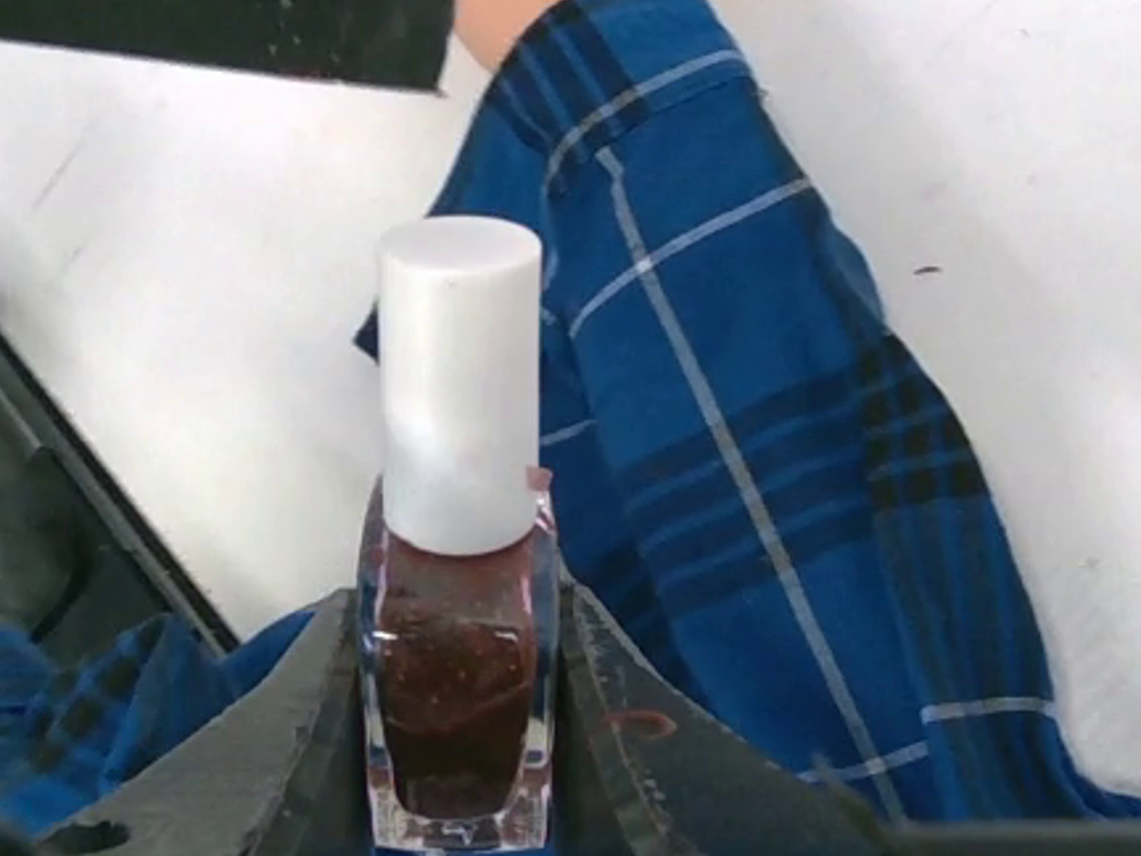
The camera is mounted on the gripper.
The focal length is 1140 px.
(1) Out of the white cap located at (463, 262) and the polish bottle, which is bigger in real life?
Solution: the polish bottle
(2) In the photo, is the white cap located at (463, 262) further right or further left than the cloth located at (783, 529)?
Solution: left
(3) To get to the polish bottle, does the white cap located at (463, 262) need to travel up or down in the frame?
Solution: down
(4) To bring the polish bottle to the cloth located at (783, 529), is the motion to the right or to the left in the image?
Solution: right
